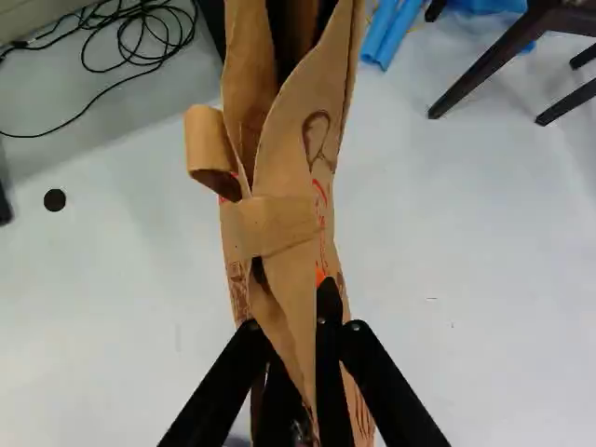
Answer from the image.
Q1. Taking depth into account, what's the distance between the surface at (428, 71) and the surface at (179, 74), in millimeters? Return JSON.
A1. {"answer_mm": 870}

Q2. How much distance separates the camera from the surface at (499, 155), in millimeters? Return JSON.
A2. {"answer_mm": 778}

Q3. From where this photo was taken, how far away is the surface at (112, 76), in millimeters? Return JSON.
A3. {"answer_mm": 735}

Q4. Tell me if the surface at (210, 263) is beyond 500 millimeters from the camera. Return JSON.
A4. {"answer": true}

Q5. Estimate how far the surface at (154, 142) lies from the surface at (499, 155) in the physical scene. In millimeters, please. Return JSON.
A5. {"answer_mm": 1186}

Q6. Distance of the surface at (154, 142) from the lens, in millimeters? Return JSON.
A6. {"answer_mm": 726}

